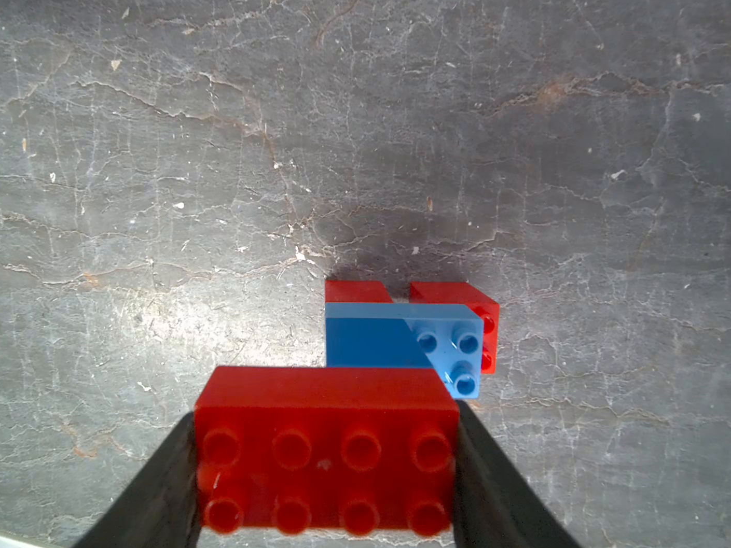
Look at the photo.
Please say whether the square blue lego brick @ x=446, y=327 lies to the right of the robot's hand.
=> yes
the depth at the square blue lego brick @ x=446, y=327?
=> about 0.144 metres
